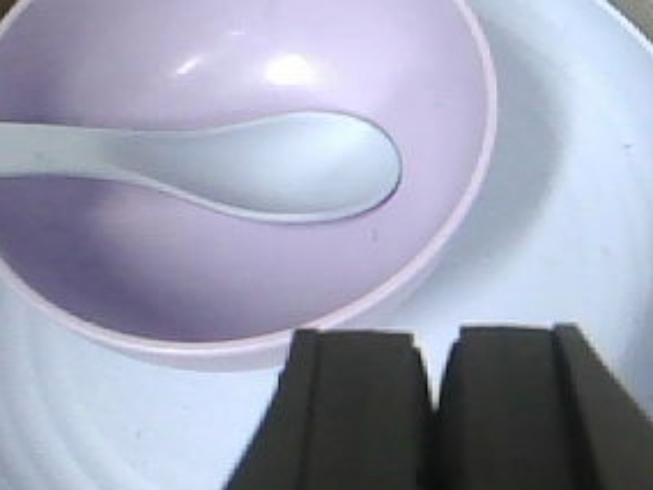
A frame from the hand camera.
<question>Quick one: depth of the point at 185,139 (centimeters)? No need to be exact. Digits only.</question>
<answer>32</answer>
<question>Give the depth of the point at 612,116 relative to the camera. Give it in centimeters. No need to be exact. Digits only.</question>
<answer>33</answer>
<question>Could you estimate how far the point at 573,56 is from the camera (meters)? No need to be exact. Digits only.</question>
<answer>0.34</answer>
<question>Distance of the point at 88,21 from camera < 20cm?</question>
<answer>no</answer>
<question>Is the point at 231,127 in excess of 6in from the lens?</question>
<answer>yes</answer>
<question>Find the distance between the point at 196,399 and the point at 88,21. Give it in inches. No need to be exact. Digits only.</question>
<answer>4</answer>
